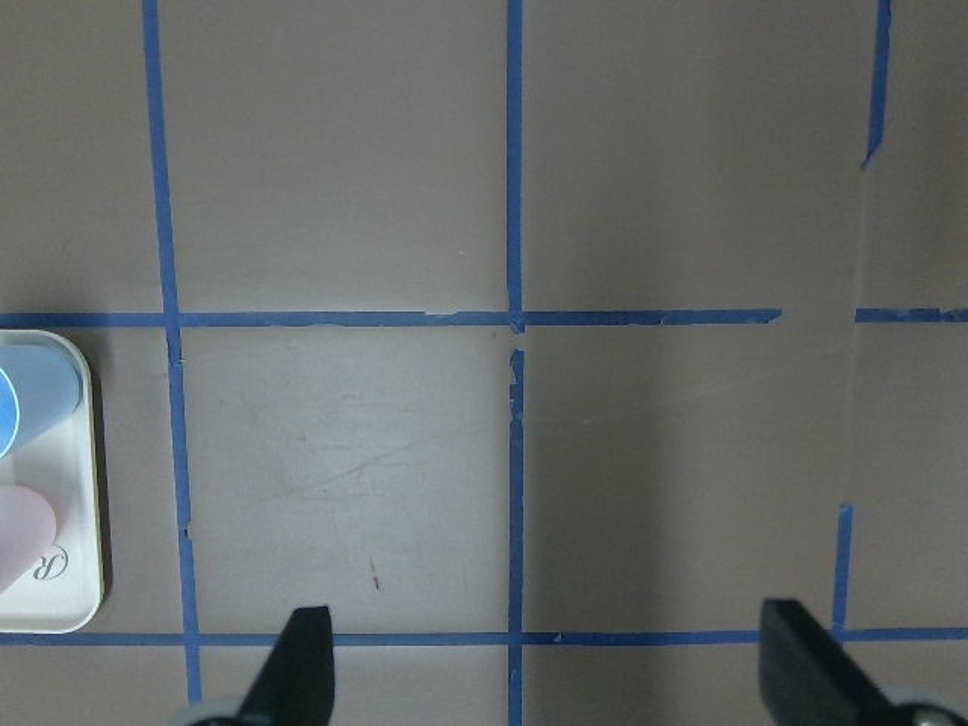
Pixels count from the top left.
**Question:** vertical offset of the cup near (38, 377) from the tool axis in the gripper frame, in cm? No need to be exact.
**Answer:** 2cm up.

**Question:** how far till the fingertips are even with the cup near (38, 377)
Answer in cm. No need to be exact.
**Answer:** About 29cm.

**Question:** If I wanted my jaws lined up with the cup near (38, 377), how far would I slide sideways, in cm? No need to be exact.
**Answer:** For the cup near (38, 377): 30cm left.

